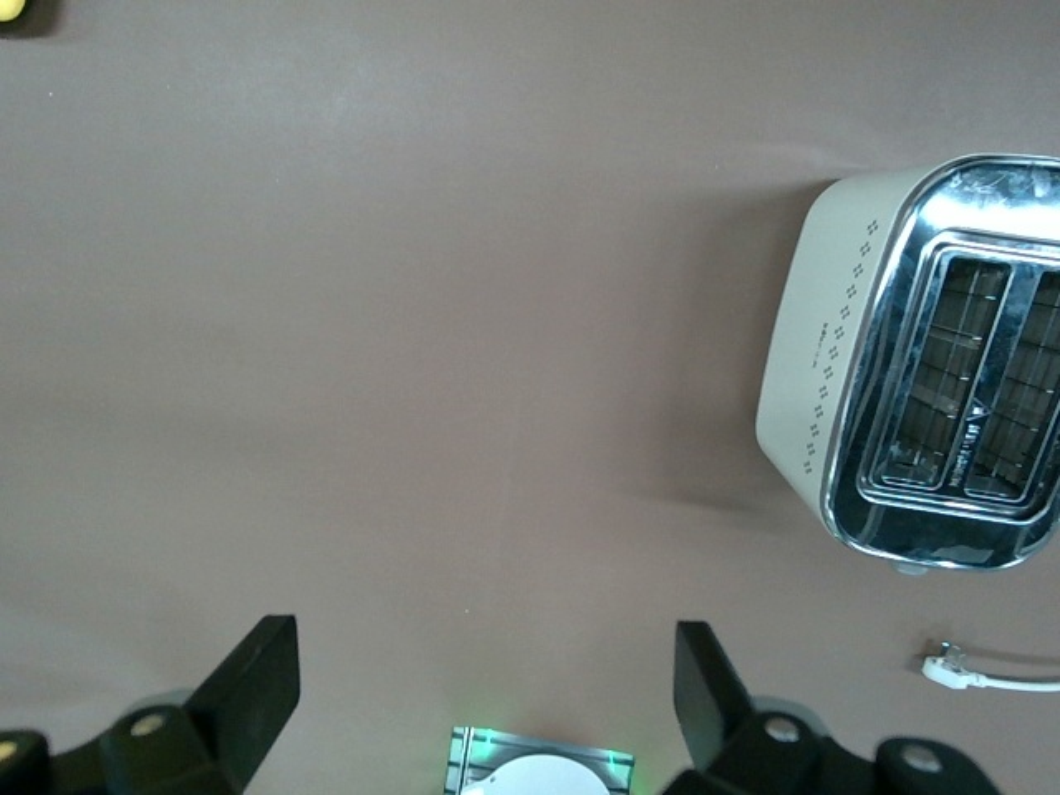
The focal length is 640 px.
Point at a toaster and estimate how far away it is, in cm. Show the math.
Position in the image: (906, 421)
Edge pixels: (908, 171), (908, 570)
Size in the image = 570 − 171 = 399 px
True size ≈ 24.9 cm
Depth = focal length × true size / size in the image = 640 × 24.9 / 399 = 39.9 cm
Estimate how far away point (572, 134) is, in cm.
51.9
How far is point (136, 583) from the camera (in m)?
0.66
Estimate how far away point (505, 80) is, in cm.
51.0
